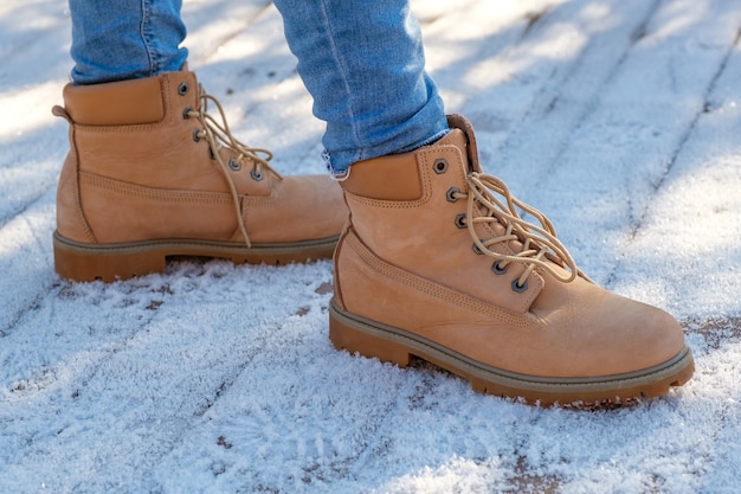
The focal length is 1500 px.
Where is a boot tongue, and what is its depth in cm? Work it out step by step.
Location: (463, 140)
Edge pixels: (452, 115), (478, 172)
Size in pixels = sqrt((478 - 452)^2 + (172 - 115)^2) = 63 px
Actual size ≈ 4.7 cm
Depth = focal length * actual size / size in pixels = 1500 * 4.7 / 63 = 111.9 cm
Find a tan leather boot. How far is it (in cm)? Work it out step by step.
Location: (487, 287)
Edge pixels: (345, 194), (682, 383)
Size in pixels = sqrt((682 - 345)^2 + (383 - 194)^2) = 386 px
Actual size ≈ 28.8 cm
Depth = focal length * actual size / size in pixels = 1500 * 28.8 / 386 = 111.9 cm
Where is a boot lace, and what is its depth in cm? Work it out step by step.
Location: (229, 142)
Edge pixels: (198, 87), (251, 245)
Size in pixels = sqrt((251 - 198)^2 + (245 - 87)^2) = 167 px
Actual size ≈ 14.9 cm
Depth = focal length * actual size / size in pixels = 1500 * 14.9 / 167 = 133.8 cm
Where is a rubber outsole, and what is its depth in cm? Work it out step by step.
Location: (496, 377)
Edge pixels: (329, 334), (681, 384)
Size in pixels = sqrt((681 - 329)^2 + (384 - 334)^2) = 356 px
Actual size ≈ 26.2 cm
Depth = focal length * actual size / size in pixels = 1500 * 26.2 / 356 = 110.4 cm
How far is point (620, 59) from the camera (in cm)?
176.1
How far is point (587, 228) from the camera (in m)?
1.360
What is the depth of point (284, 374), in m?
1.160
